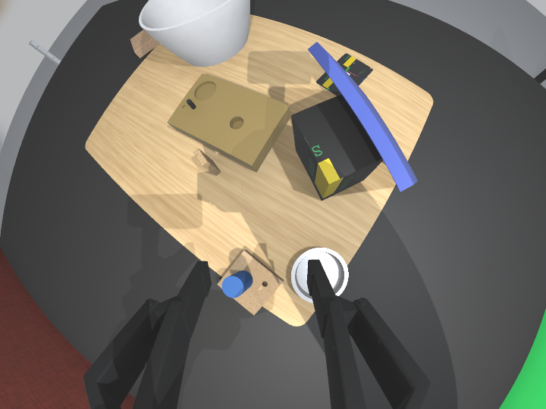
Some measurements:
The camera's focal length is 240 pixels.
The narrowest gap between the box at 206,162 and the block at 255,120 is 1.4cm.
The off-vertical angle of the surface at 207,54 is 15°.
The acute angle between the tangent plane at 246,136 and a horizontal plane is 0°.
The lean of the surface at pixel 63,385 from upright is 0°.
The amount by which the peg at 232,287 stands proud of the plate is 4.6cm.
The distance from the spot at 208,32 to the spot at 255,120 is 14.8cm.
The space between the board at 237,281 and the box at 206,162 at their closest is 10.9cm.
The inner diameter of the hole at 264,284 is 0.7cm.
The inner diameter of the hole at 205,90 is 3.5cm.
